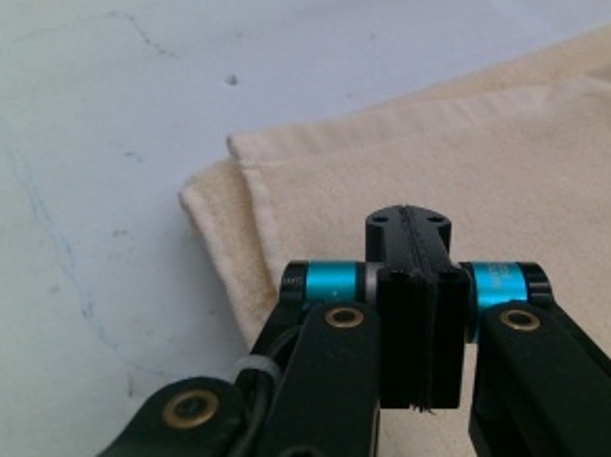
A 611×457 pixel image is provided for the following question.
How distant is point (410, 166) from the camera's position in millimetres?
188

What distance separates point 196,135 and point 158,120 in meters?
0.02

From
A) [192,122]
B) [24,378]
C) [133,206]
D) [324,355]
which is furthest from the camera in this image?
[192,122]

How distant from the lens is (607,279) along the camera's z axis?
168mm

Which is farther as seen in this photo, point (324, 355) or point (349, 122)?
point (349, 122)

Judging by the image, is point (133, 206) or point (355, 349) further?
point (133, 206)

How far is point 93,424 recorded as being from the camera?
0.14 m

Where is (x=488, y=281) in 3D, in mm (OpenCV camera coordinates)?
(34, 10, 81)

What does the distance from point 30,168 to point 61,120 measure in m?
0.03

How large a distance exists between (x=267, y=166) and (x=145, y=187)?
46 millimetres

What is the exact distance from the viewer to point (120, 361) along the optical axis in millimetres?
145

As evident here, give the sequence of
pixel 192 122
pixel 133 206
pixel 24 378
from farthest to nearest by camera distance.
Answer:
pixel 192 122 > pixel 133 206 > pixel 24 378

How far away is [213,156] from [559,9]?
0.845 ft

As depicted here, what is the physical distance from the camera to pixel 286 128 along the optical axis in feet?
0.61

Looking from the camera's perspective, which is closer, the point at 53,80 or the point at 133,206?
the point at 133,206

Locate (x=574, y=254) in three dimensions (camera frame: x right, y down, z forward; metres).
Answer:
(0.109, 0.011, 0.173)

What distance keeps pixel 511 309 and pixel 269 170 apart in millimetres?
122

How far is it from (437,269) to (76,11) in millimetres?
224

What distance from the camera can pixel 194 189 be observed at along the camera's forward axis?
17.0 cm

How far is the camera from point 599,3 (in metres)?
0.30

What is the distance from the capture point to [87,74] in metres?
0.21

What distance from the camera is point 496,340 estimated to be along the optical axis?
0.07 metres

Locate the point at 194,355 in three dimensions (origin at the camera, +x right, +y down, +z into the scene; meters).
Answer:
(-0.034, 0.040, 0.148)
